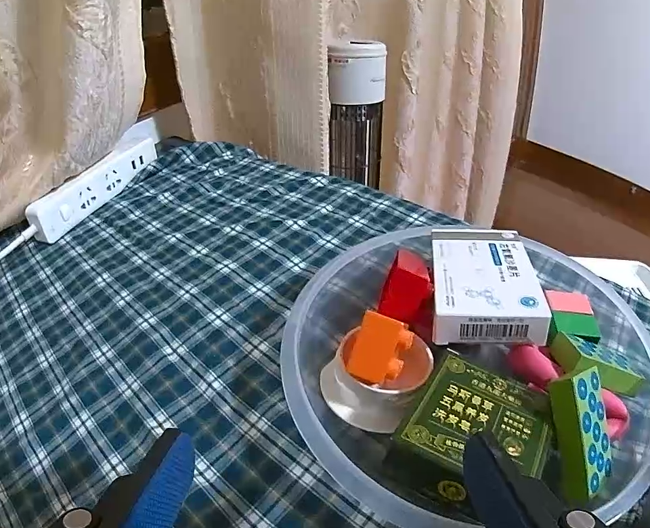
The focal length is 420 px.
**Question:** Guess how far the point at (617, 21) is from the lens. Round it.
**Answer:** About 158cm

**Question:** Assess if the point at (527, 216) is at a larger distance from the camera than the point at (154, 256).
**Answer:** Yes

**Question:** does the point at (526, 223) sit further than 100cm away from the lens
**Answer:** Yes

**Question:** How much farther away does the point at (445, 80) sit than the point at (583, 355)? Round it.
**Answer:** About 86cm

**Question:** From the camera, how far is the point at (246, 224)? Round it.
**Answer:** About 36cm

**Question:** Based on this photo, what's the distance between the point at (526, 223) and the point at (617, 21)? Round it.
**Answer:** About 137cm

